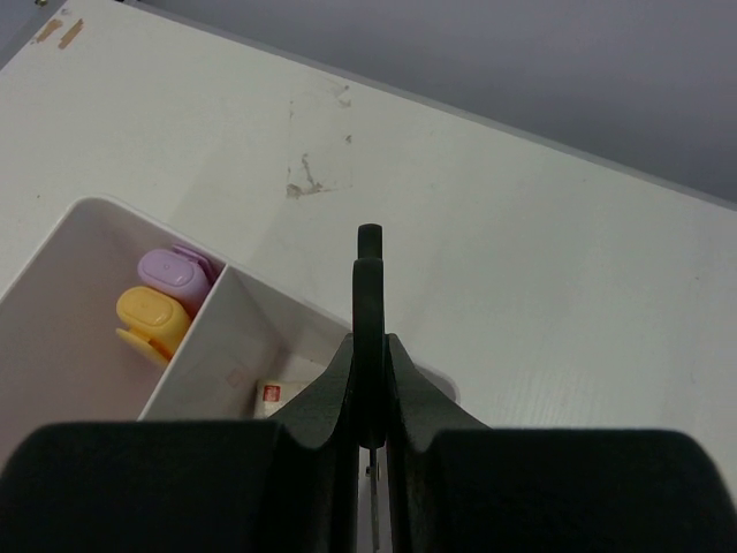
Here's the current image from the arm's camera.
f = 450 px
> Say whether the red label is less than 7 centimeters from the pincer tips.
no
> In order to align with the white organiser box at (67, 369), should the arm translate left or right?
left
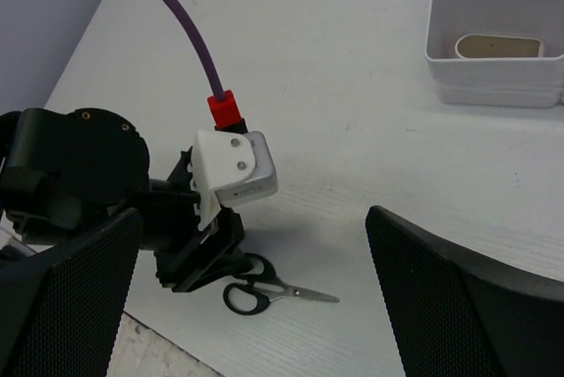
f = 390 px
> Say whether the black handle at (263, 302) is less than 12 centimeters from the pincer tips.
no
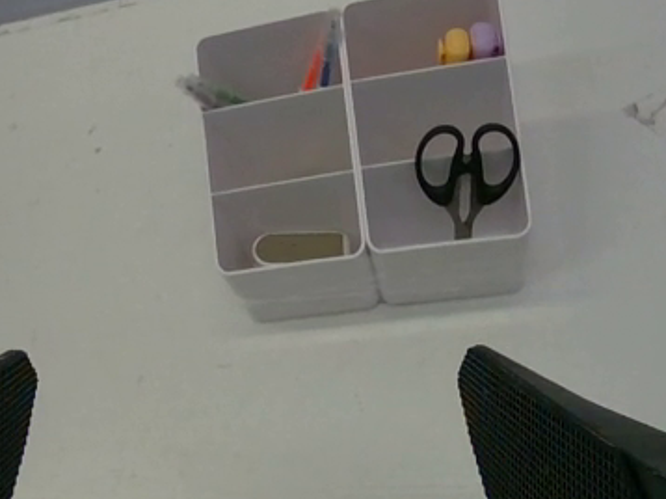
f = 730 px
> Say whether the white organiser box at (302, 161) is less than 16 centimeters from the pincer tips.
no
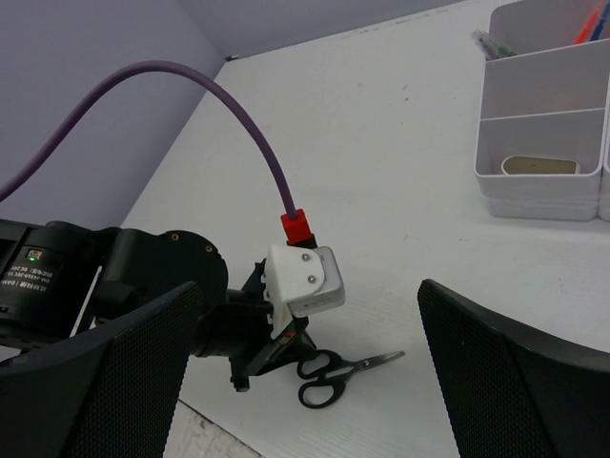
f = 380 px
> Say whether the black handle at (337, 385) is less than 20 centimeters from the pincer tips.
no
